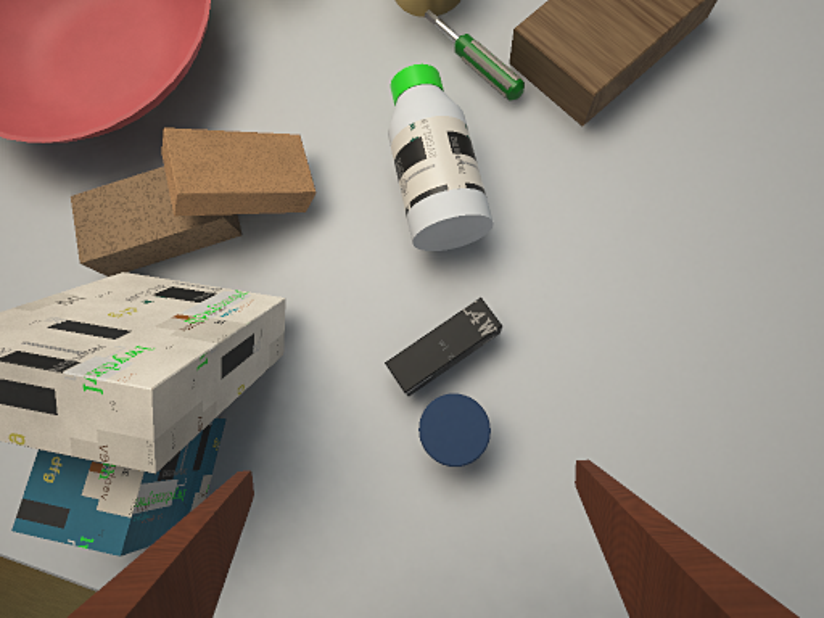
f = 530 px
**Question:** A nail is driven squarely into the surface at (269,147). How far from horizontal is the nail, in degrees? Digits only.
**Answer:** 57

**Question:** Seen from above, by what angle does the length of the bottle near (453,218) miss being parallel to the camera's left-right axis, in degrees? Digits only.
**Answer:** 78

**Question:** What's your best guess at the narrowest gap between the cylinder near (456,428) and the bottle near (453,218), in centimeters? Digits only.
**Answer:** 8.4

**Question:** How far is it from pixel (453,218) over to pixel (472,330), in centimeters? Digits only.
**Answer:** 5.9

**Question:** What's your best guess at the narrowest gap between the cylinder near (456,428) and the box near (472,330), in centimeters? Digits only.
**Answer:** 1.1

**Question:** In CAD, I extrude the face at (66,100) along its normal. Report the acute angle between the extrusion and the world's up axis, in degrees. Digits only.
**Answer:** 3

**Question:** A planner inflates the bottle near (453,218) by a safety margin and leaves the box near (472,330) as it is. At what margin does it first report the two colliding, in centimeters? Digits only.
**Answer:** 3.7

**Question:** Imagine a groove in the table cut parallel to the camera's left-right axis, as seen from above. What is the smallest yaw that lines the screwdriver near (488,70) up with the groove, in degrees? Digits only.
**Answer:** 48

